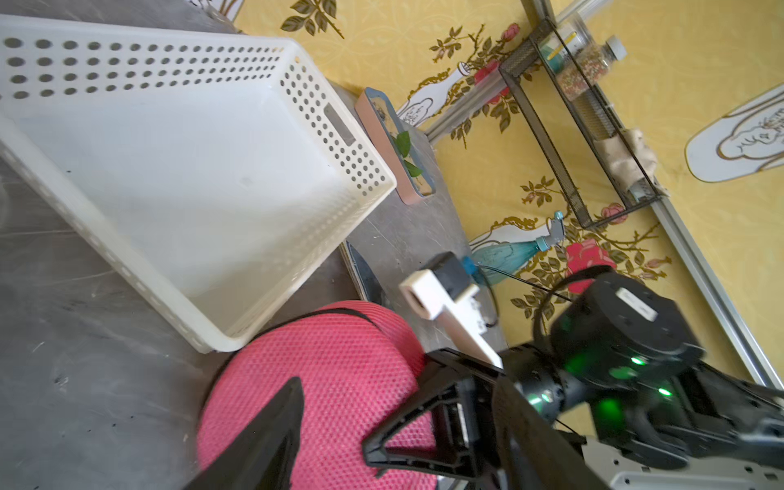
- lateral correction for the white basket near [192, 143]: left
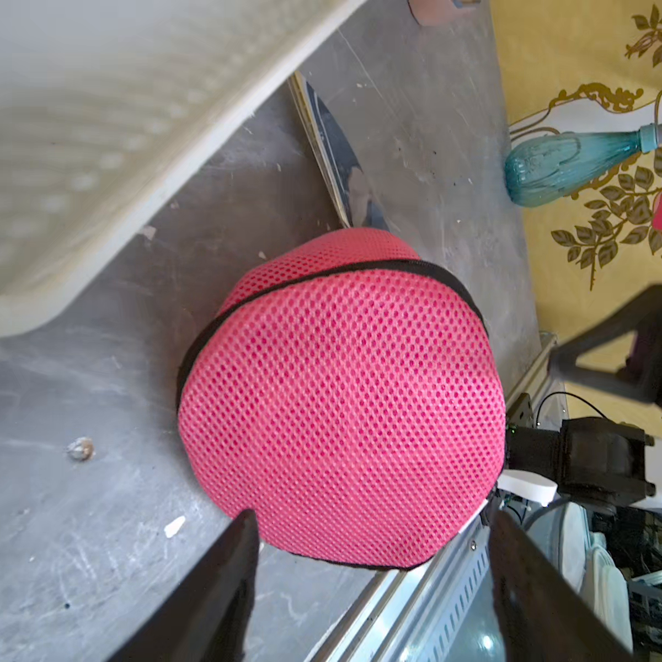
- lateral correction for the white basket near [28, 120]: left
